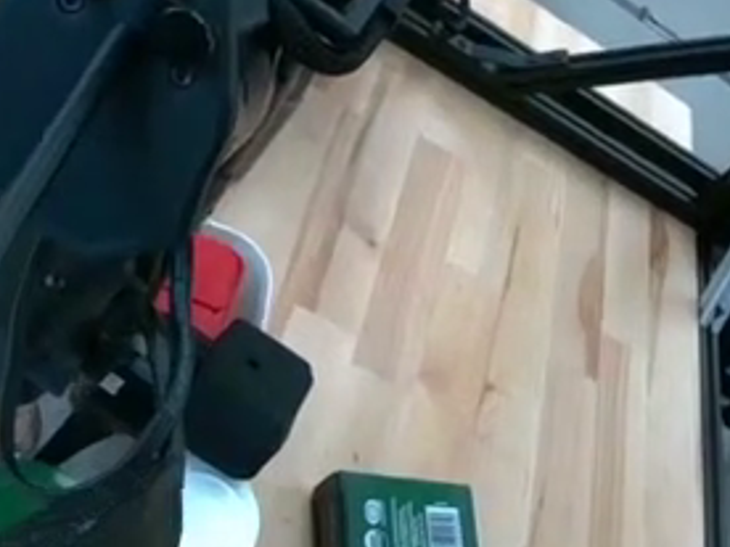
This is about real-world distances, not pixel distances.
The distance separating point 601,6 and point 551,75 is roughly 87.4 inches.
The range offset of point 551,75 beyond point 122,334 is 17.0 inches.
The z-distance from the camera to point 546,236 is 25.7 inches.
